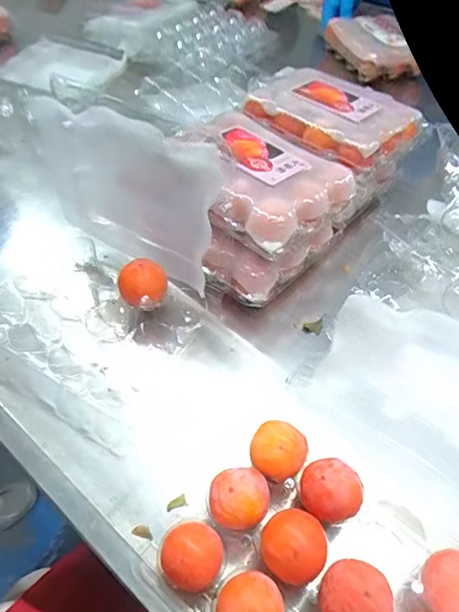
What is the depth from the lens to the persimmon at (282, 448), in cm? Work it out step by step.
Edges: (278, 420), (278, 483)
Physical size parallel to the image plane ≈ 4.6 cm
Size in pixels = 483 − 420 = 63 px
Focal length ≈ 460 px
Distance = focal length × physical size / size in pixels = 460 × 4.6 / 63 = 33.6 cm
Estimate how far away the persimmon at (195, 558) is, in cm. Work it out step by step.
Edges: (192, 521), (192, 595)
Physical size parallel to the image plane ≈ 4.7 cm
Size in pixels = 595 − 521 = 74 px
Distance = focal length × physical size / size in pixels = 460 × 4.7 / 74 = 29.2 cm
